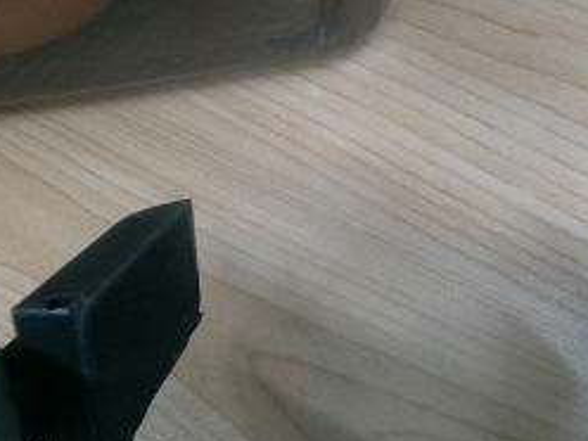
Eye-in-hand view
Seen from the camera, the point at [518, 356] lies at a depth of 10.7 centimetres.
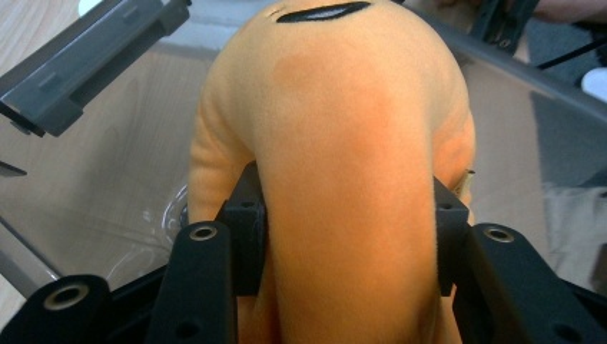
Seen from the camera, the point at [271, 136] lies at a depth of 7.7 centimetres.
